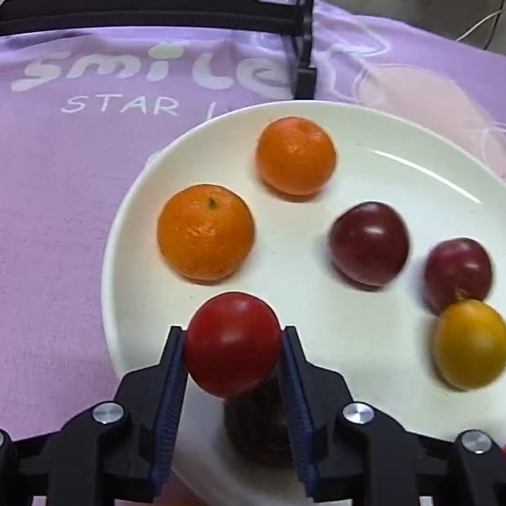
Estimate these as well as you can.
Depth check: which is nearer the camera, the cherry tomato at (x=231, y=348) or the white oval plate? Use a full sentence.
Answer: Of the cherry tomato at (x=231, y=348) and the white oval plate, the lower depth value goes to the cherry tomato.
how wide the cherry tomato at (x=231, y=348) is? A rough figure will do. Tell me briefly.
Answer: Edge to edge, the cherry tomato at (x=231, y=348) spans 1 in.
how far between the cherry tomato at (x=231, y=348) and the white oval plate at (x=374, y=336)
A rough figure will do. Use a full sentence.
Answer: distance from the cherry tomato at (x=231, y=348) to the white oval plate at (x=374, y=336) is roughly 4 in
